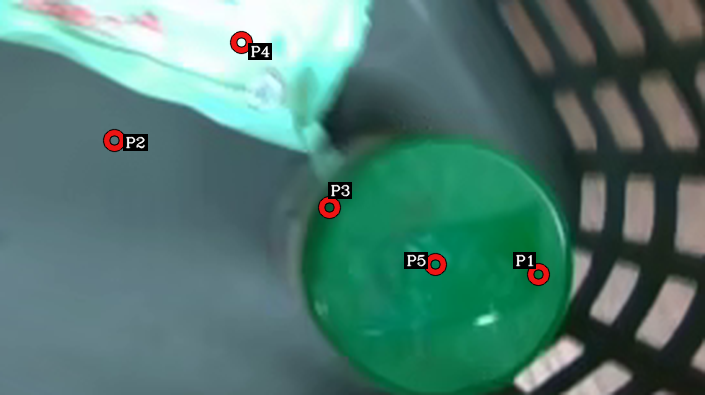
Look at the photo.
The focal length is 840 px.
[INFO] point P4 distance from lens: 0.25 m
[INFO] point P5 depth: 0.20 m
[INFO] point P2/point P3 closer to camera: point P3
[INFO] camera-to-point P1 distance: 0.20 m
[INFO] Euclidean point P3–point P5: 0.03 m
